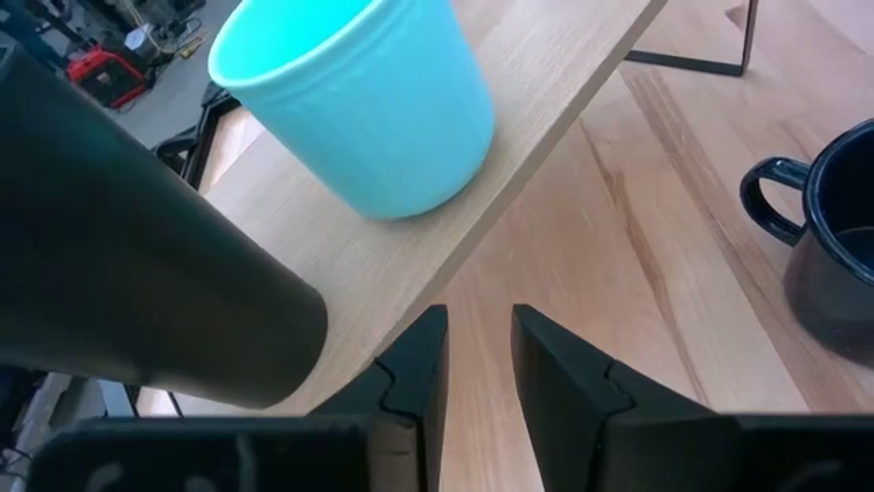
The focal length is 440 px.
Does 5 cm of forward motion overshoot the black cup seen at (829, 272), in terms of where the gripper's fingertips end up?
Nope

Toward the cyan mug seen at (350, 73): must the black cup shift left or right in the frame?
left

From the gripper's fingertips, is the thin dark bracket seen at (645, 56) at most 20 cm away in a straight line?
Nope

Taking the thin dark bracket as the reference, is the cyan mug farther or closer from the camera's point of view?
closer

For reaching the thin dark bracket, does the black cup go up or down in the picture?
up

